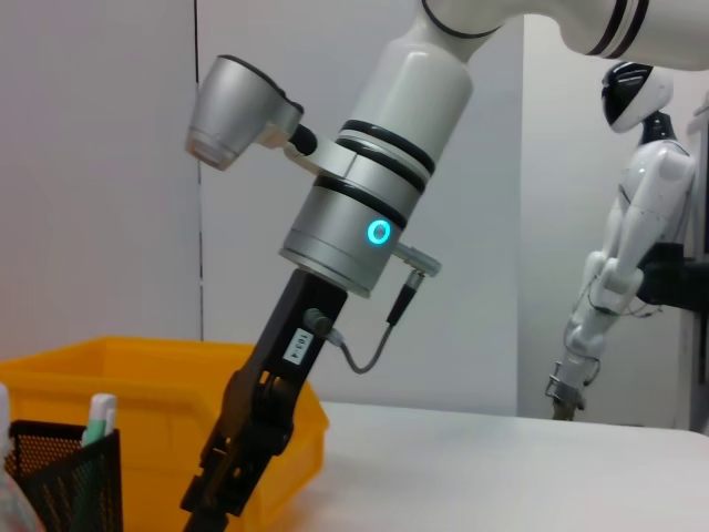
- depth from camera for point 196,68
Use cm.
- about 87.7 centimetres
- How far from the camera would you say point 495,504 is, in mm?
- about 539 millimetres
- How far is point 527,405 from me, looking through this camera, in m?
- about 2.545 metres
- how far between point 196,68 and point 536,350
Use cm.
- about 194.4 centimetres
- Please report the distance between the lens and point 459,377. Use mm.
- about 809 millimetres
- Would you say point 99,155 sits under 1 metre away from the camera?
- yes
